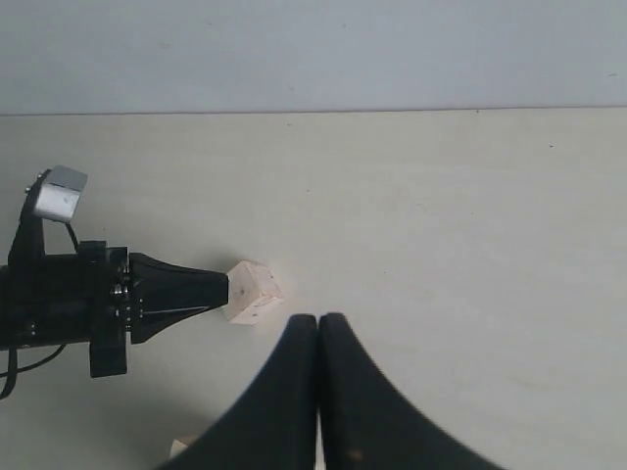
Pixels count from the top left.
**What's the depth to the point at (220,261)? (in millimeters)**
around 485 mm

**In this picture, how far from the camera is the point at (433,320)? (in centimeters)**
around 37.0 cm

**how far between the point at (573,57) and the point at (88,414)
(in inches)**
around 21.6 in

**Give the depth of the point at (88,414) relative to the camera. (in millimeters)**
around 516 mm

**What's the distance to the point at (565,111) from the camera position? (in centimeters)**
around 36.5 cm

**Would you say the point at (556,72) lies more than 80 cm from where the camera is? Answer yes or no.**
no

